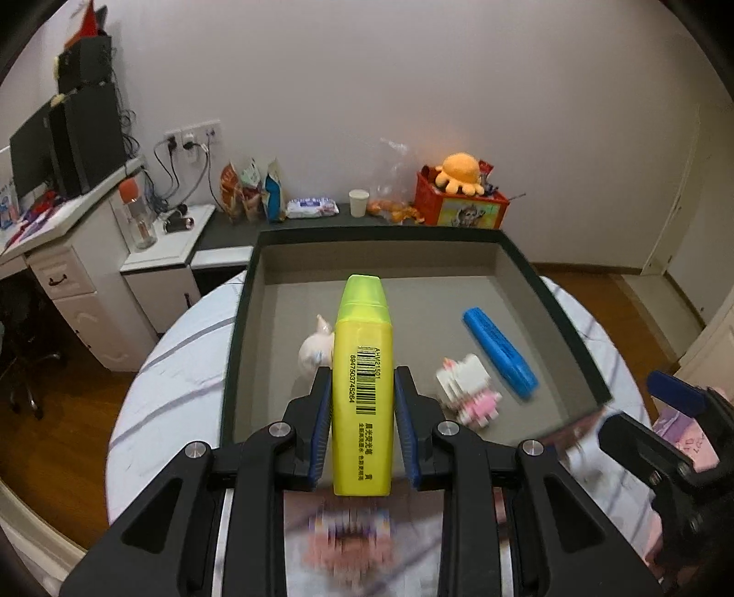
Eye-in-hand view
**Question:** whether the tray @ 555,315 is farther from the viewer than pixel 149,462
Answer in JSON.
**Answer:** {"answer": true}

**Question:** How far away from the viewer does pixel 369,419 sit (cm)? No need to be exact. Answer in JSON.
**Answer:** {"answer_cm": 10}

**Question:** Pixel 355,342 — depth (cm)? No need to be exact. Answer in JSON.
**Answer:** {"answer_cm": 12}

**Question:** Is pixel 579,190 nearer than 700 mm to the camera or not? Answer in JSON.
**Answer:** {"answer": false}

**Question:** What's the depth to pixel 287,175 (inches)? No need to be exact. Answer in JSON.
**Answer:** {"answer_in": 39}

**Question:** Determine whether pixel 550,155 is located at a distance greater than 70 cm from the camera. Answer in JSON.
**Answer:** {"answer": true}

